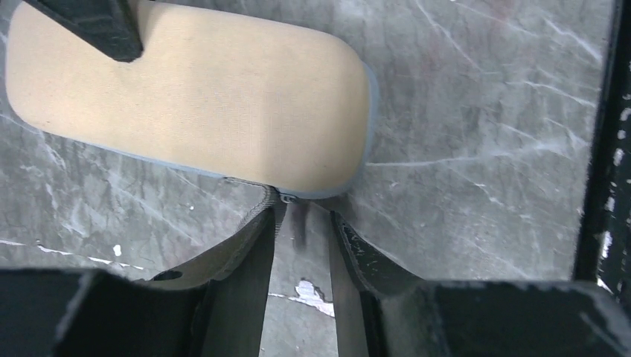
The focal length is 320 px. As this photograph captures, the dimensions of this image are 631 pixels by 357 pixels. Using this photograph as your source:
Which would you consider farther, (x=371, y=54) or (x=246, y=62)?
(x=371, y=54)

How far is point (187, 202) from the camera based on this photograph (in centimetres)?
19.4

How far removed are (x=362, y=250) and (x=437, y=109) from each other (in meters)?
0.102

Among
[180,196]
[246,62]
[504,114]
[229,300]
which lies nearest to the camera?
[229,300]

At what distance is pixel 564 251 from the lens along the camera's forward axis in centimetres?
15.5

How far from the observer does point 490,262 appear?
0.529 feet

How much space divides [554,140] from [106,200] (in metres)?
0.258

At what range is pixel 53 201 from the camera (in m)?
0.214

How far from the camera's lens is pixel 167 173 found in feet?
0.644

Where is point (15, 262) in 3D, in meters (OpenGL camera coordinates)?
(-0.208, -0.057, -0.221)

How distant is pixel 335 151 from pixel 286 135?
0.021 m

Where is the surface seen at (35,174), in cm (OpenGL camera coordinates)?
(-19.0, 0.4, -21.6)

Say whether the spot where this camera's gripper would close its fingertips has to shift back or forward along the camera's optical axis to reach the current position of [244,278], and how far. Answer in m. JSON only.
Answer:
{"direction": "back", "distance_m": 0.064}

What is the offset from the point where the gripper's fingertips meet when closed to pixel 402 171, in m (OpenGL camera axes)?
(0.052, 0.022, -0.020)

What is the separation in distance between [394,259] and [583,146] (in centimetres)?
10.6

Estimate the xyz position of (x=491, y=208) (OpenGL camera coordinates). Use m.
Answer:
(0.089, -0.014, -0.161)

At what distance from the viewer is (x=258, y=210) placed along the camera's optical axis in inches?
7.05

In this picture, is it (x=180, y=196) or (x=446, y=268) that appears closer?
(x=446, y=268)

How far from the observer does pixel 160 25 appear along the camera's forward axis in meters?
0.136

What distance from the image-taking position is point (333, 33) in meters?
0.175

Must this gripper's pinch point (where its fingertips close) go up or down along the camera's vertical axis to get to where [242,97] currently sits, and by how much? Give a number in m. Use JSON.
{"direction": "up", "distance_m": 0.052}

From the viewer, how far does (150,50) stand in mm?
137

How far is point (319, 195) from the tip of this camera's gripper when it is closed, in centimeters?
1.3

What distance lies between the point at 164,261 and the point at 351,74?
158mm

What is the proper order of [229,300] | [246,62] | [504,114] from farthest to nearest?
[504,114]
[246,62]
[229,300]

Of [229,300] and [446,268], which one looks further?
[446,268]

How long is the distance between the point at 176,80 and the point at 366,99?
82mm
